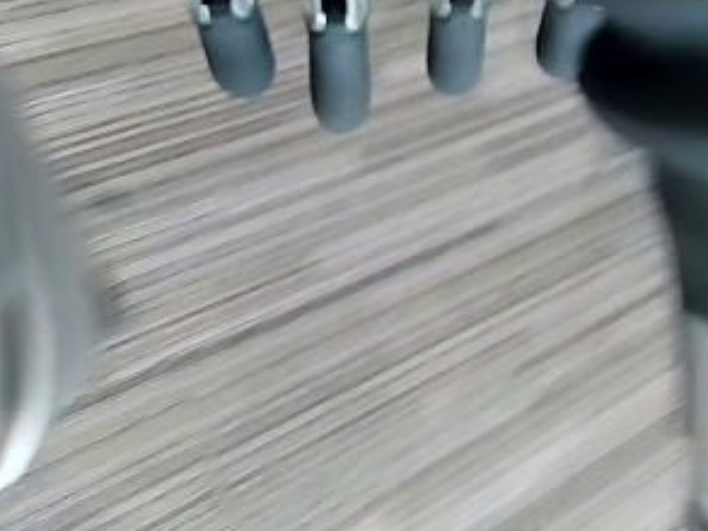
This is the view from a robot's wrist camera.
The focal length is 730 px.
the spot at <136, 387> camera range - 55.7 cm
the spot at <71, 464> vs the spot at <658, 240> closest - the spot at <71, 464>
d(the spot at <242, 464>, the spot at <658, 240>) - 48.3 cm
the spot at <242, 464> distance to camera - 58.2 cm
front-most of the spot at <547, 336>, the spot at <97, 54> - the spot at <97, 54>
